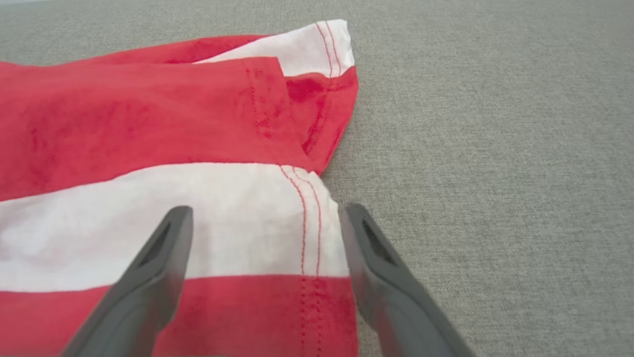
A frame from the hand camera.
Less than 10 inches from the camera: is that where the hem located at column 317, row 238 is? yep
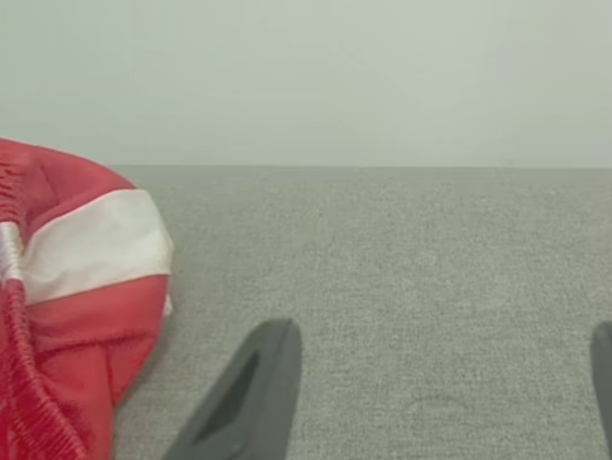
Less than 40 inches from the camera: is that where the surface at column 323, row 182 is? yep
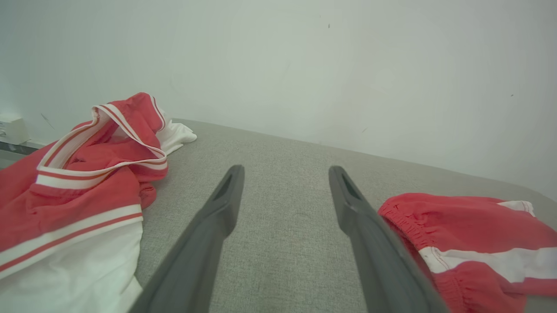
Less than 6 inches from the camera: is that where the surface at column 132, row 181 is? nope
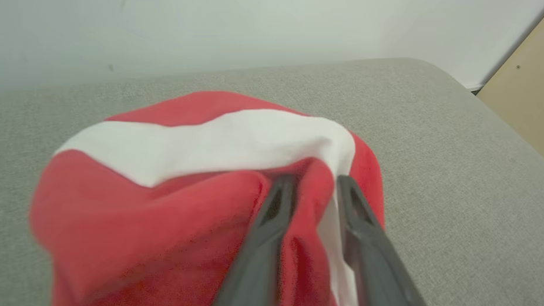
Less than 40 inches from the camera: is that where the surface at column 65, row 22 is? yep
